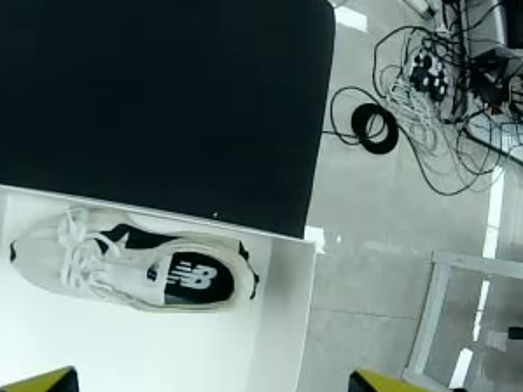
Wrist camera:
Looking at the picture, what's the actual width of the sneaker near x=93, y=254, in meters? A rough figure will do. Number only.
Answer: 0.09
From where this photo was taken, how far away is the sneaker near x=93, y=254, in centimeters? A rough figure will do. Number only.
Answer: 38
